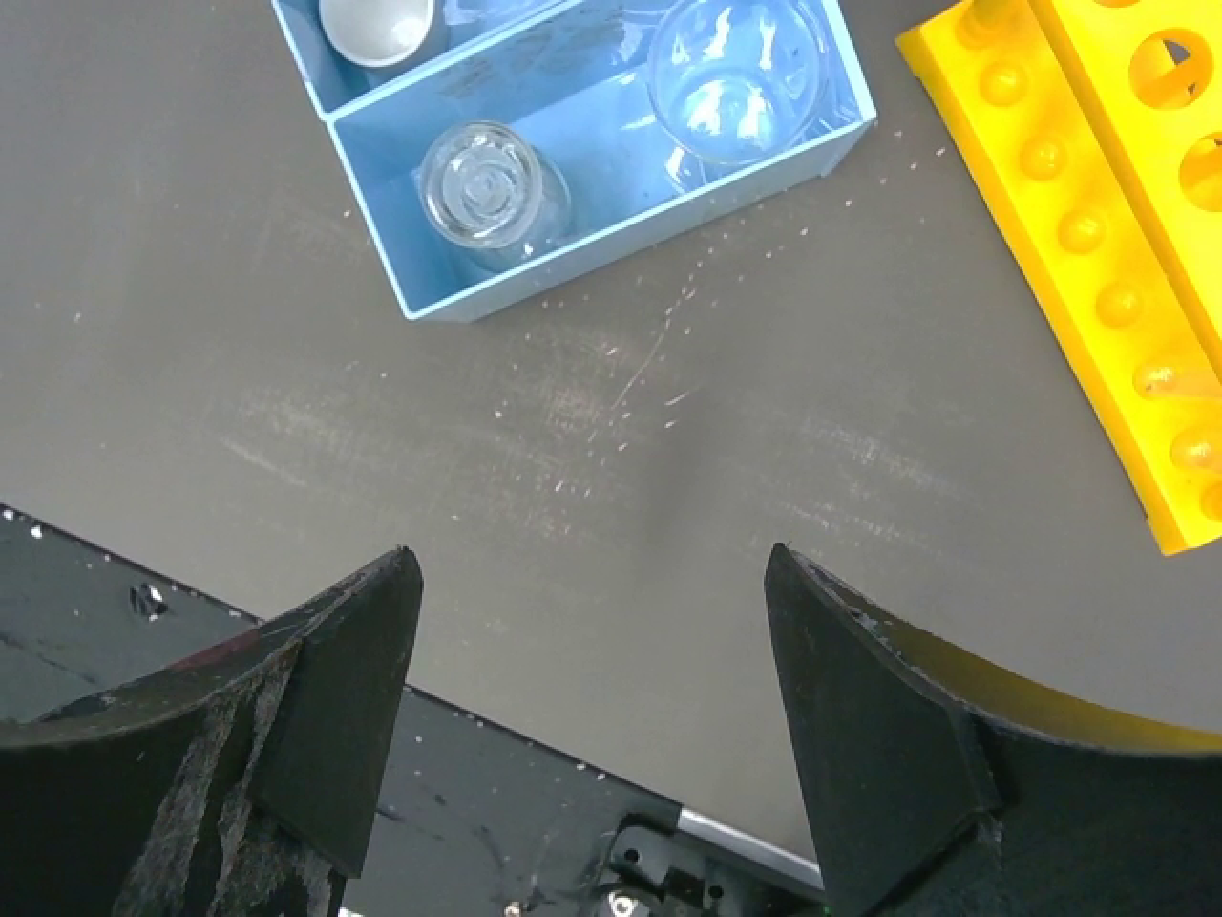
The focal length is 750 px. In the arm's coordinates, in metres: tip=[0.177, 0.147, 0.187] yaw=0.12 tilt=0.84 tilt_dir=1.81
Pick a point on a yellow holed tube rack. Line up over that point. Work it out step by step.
Yellow holed tube rack: pixel (986, 65)
Spot straight below the gripper: (649, 493)
Gap right in the picture ≈ 0.127 m
Gap up in the picture ≈ 0.166 m
Picture right, in the arm's axes = (cos(yaw), sin(yaw)) = (cos(0.12), sin(0.12)) = (0.993, 0.120)
Picture up, in the arm's axes = (-sin(yaw), cos(yaw)) = (-0.120, 0.993)
Move = gap right × picture right + gap up × picture up = 0.127 × (0.993, 0.120) + 0.166 × (-0.120, 0.993) = (0.106, 0.180) m
New position = tip + move = (0.177, 0.147) + (0.106, 0.180) = (0.283, 0.327) m
Distance to move = √(0.106² + 0.180²) = 0.209 m
Already lined up (within 0.02 m)? 0.209 ≥ 0.02, so no
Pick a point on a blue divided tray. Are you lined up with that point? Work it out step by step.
Blue divided tray: pixel (548, 67)
Spot straight below the gripper: (649, 493)
Gap right in the picture ≈ -0.038 m
Gap up in the picture ≈ 0.164 m
Picture right, in the arm's axes = (cos(yaw), sin(yaw)) = (cos(0.12), sin(0.12)) = (0.993, 0.120)
Picture up, in the arm's axes = (-sin(yaw), cos(yaw)) = (-0.120, 0.993)
Move = gap right × picture right + gap up × picture up = -0.038 × (0.993, 0.120) + 0.164 × (-0.120, 0.993) = (-0.057, 0.158) m
New position = tip + move = (0.177, 0.147) + (-0.057, 0.158) = (0.120, 0.305) m
Distance to move = √((-0.057)² + 0.158²) = 0.168 m
Lined up (within 0.02 m)? 0.168 ≥ 0.02, so no
